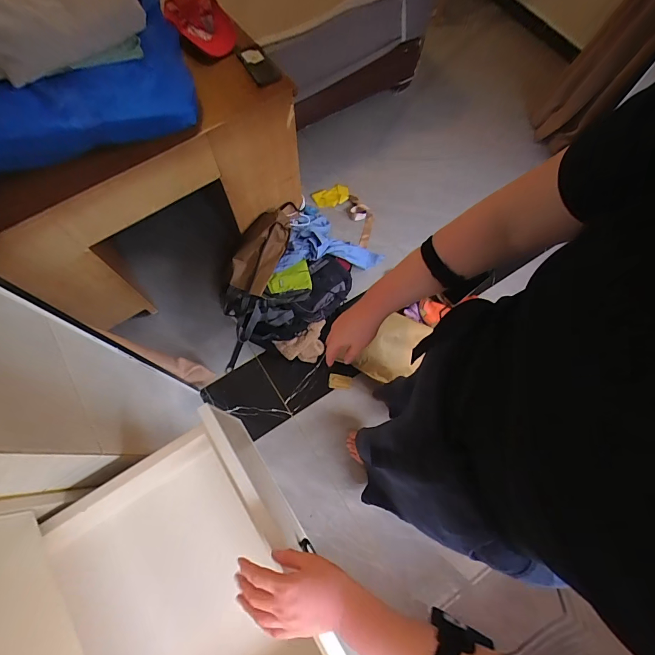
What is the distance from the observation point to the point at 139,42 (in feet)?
3.01

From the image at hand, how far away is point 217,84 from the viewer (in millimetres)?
1072

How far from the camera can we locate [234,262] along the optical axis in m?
1.48

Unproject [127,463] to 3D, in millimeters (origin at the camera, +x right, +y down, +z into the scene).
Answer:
(-348, 237, 634)

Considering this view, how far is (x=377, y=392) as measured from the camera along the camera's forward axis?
130.6 cm

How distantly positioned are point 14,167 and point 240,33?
77.3 centimetres

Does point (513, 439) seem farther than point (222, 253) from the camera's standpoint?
No

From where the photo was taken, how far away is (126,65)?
91.2cm

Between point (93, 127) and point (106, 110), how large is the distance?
0.05 meters

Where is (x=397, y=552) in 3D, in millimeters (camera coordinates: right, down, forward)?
(251, 802, 1304)

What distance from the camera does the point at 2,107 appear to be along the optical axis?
0.80 meters

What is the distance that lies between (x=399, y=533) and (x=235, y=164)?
4.723ft

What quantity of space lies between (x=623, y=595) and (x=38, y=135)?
4.170ft

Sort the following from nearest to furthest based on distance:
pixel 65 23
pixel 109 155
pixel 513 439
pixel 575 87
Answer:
1. pixel 513 439
2. pixel 65 23
3. pixel 109 155
4. pixel 575 87

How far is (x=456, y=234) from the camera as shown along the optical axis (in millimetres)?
473

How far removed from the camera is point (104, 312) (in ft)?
4.42

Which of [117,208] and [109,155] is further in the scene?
[117,208]

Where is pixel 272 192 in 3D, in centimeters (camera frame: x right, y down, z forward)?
(-22.5, -55.0, 149.2)

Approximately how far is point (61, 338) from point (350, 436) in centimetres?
102.8

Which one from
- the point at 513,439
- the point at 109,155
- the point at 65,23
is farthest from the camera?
the point at 109,155

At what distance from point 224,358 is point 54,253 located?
0.74 m

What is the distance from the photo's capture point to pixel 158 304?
1541 mm
